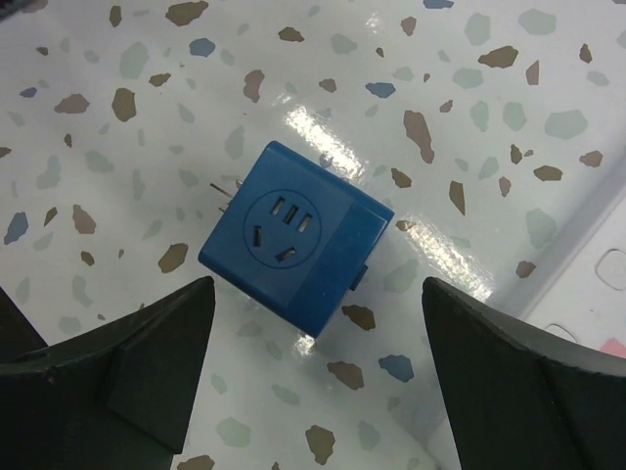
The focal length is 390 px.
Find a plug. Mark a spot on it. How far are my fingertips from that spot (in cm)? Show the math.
Where the fingertips would meet: at (317, 287), depth: about 14.9 cm
Plug: at (294, 237), depth: about 14.9 cm
Forward = object depth - fingertip depth = 14.9 - 14.9 = 0.0 cm
Right of the fingertips: about -0.9 cm
Down from the fingertips: about -1.9 cm
Distance = sqrt(forward^2 + right^2 + down^2) = sqrt(0.0^2 + (-0.9)^2 + (-1.9)^2) = 2.1 cm
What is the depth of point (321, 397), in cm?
20.1
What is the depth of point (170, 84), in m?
0.23
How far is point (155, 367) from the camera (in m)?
0.10
